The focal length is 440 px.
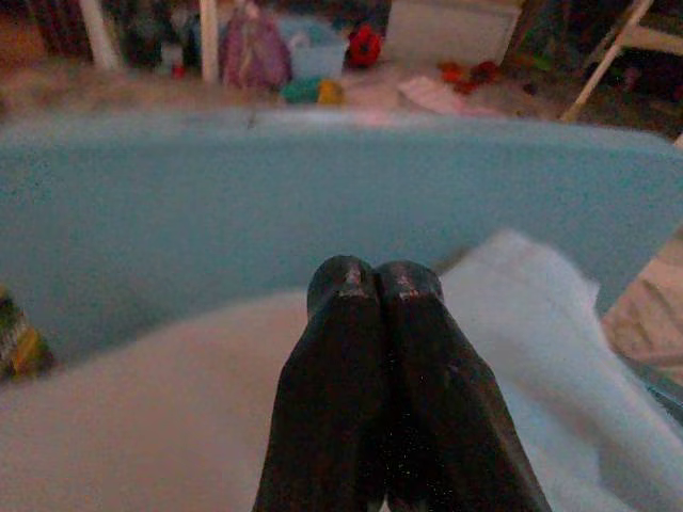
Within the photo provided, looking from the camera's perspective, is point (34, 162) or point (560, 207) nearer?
point (34, 162)

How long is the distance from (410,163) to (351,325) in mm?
157

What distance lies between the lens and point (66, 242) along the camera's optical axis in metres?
0.200

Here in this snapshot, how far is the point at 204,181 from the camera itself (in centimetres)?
19.6

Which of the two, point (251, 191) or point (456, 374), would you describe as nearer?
point (456, 374)

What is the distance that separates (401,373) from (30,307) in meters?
0.232

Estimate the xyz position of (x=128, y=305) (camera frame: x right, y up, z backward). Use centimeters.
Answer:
(-11.6, -2.6, -22.5)

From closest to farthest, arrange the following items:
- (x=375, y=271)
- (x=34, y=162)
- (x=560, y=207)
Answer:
1. (x=375, y=271)
2. (x=34, y=162)
3. (x=560, y=207)

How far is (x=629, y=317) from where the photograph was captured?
3.500ft

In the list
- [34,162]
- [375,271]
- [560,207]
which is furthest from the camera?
[560,207]

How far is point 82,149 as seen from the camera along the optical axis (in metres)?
0.179

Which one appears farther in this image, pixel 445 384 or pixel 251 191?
pixel 251 191

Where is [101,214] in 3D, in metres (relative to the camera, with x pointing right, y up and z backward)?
(-0.113, 0.019, -0.195)

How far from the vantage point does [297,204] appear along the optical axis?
0.690 feet

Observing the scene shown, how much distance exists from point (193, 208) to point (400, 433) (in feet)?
0.554

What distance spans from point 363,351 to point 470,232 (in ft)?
0.615

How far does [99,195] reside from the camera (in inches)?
7.48

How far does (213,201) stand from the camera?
7.93 inches

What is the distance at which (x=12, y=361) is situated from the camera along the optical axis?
2.132ft

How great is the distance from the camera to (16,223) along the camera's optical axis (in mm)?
190

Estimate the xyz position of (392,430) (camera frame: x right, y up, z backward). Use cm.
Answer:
(0.7, -2.6, -6.2)

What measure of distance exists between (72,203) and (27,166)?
0.071ft

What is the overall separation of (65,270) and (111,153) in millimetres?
70
